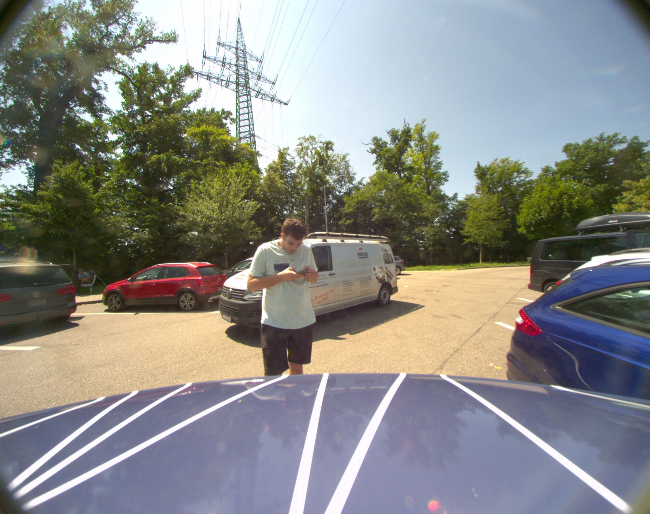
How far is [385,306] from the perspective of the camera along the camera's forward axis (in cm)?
682

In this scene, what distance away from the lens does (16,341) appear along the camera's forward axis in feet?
16.5

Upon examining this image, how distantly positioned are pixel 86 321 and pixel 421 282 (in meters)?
14.1

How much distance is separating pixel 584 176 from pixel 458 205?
101ft

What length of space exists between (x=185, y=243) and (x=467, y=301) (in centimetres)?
1793

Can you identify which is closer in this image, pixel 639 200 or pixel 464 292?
pixel 464 292

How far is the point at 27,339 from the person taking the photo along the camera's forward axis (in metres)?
5.14

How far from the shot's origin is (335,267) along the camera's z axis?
17.7 ft

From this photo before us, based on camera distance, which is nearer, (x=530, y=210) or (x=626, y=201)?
(x=626, y=201)

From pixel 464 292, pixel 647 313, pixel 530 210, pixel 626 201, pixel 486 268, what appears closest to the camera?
pixel 647 313

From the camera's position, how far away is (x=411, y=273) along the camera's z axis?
19295 millimetres

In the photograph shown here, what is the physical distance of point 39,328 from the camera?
6.06 meters

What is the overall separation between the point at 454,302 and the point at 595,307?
6.88 metres

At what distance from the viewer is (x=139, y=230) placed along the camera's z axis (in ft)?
72.3

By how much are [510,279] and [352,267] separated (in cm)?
1281

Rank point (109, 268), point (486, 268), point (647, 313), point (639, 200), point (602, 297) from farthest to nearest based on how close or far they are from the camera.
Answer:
point (486, 268), point (109, 268), point (639, 200), point (602, 297), point (647, 313)

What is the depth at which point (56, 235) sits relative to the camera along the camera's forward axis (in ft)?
36.5

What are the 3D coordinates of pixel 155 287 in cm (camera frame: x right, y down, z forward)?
(-517, 86, 692)

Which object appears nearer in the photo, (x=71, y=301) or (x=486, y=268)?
(x=71, y=301)

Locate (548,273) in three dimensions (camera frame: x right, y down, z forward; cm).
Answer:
(643, 42, 662)

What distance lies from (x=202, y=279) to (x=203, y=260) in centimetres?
1612

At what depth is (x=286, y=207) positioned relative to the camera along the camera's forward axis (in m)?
28.7

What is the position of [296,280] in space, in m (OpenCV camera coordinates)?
(-0.26, 0.18, 1.94)
